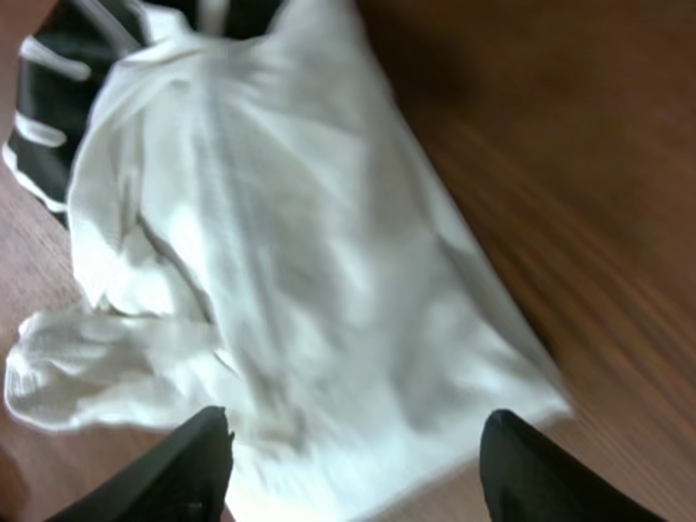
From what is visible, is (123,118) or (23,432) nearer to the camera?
(123,118)

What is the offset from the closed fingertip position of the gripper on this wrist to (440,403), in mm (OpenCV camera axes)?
(36, 24, 96)

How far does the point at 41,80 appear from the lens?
173mm

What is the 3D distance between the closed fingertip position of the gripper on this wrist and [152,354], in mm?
129

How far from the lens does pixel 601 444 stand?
196mm

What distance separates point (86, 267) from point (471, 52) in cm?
19.0

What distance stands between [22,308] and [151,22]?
0.204 metres

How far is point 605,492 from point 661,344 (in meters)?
0.162

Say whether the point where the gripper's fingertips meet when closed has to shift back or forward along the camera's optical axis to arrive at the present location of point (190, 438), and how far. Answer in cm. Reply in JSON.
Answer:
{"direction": "back", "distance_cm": 1.8}

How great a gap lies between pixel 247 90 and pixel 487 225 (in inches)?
4.61

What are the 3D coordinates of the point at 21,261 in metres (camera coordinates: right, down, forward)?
(-0.196, 0.001, 0.282)

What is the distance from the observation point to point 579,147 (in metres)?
0.201

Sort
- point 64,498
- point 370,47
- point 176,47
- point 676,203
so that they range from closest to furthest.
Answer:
point 176,47 < point 676,203 < point 370,47 < point 64,498

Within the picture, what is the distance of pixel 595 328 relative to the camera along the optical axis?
198 mm

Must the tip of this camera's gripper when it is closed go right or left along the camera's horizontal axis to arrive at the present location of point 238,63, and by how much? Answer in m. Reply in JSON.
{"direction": "left", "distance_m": 0.039}

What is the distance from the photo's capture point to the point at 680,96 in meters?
0.191

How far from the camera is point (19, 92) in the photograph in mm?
176

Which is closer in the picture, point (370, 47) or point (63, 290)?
point (370, 47)

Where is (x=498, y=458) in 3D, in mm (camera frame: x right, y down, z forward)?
(27, 36, 85)

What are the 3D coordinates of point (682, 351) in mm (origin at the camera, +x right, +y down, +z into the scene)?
(137, 37, 189)

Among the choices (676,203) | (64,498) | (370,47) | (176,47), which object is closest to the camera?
(176,47)

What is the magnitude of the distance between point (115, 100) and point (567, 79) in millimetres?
184

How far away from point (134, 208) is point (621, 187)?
19.9cm

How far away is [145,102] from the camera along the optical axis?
0.169 metres

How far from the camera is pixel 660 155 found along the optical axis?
0.193 meters

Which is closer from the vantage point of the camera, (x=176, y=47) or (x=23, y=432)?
(x=176, y=47)

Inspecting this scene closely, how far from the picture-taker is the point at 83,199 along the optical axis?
0.176 meters
